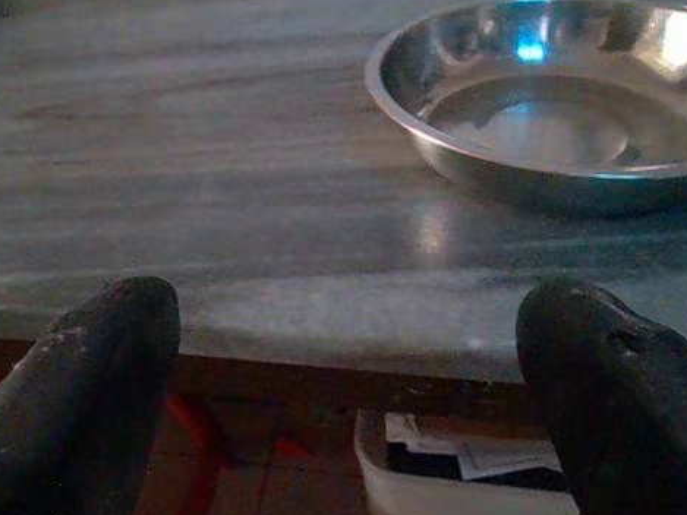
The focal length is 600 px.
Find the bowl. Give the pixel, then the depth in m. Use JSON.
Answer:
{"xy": [572, 101], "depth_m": 0.254}

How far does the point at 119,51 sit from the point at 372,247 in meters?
0.219

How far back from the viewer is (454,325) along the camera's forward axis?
17.6cm

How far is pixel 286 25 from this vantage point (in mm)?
338

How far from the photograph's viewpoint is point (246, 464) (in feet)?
3.026

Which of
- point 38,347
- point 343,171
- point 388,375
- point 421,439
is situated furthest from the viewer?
point 421,439

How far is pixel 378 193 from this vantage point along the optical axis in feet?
0.720

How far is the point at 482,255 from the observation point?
195 millimetres

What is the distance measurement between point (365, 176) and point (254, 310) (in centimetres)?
7.3

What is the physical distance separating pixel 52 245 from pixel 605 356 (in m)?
0.195

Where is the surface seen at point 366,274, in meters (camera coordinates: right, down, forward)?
(0.007, 0.005, 0.192)

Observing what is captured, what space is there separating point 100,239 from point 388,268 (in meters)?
0.105

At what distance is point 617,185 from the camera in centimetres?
18.2

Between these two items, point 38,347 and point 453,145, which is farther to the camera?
point 453,145

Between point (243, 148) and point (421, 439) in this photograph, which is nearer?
point (243, 148)

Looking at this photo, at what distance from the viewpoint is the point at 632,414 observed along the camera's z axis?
70mm

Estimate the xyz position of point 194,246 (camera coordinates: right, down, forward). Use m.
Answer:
(-0.052, -0.004, 0.207)

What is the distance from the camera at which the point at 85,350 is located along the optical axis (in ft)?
0.228
